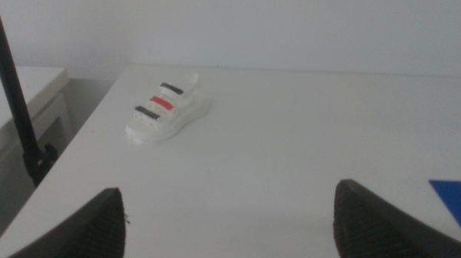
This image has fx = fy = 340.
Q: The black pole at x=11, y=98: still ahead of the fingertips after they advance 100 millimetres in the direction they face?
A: Yes.
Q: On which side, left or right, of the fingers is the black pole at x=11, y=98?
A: Left!
